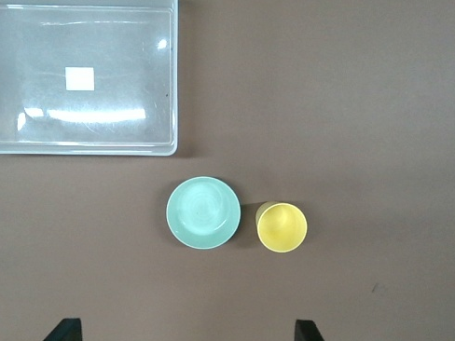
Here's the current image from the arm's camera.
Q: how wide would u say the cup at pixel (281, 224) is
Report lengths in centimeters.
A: Probably around 7.8 cm.
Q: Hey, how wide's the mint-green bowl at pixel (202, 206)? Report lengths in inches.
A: Around 4.8 in, I'd say.
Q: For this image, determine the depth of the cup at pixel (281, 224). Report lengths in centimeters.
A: 60.5 cm from the camera.
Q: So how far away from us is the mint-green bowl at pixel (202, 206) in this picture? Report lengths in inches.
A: Roughly 24.6 in from the viewpoint.
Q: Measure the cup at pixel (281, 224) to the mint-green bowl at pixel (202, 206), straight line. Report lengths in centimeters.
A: 13.6 cm or so.
